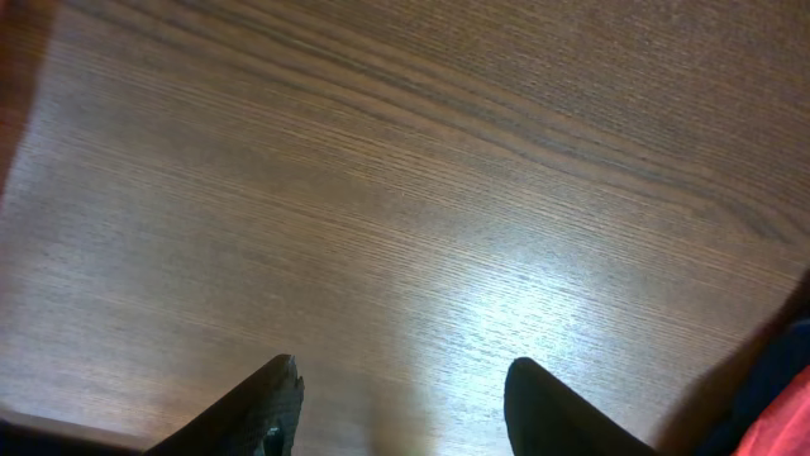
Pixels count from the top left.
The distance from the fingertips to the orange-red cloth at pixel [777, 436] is 0.322 m.
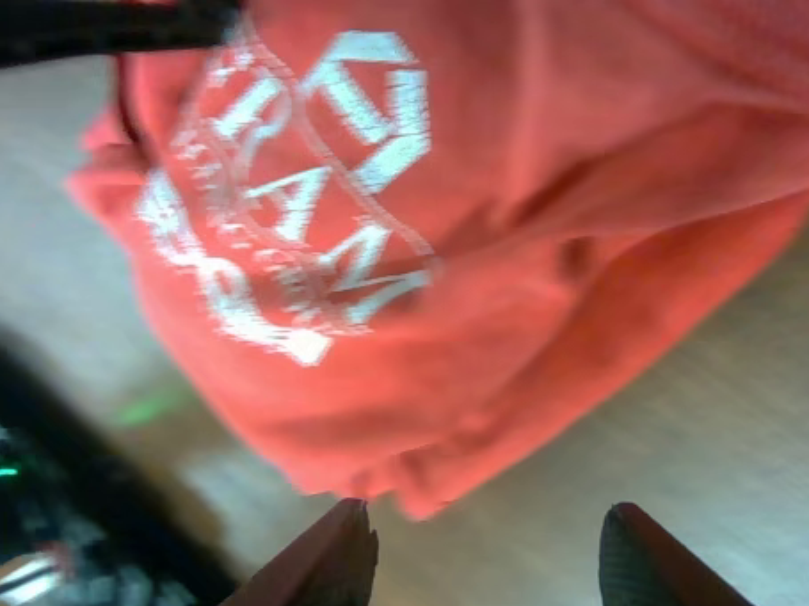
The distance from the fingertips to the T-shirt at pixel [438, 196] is 0.079 m.
